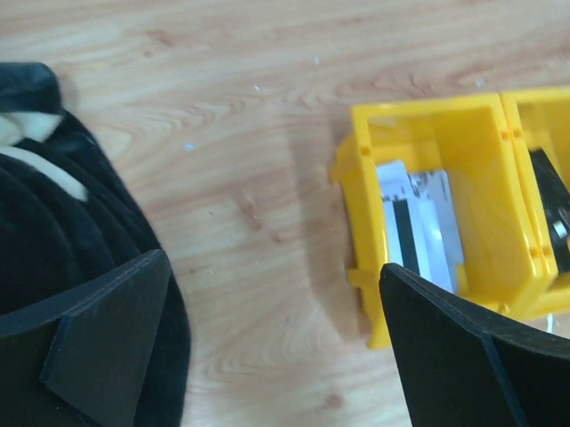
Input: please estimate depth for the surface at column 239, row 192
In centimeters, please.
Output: 33.2 centimeters
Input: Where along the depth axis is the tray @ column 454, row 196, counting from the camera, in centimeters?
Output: 34.9 centimeters
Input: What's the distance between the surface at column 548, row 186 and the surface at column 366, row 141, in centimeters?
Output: 20.5 centimeters
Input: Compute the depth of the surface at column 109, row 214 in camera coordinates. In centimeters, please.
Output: 26.3 centimeters
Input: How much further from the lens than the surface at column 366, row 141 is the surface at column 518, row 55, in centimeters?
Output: 13.0 centimeters
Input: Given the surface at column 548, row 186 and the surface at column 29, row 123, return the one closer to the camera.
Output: the surface at column 29, row 123
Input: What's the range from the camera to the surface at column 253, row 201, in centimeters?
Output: 33.3 centimeters
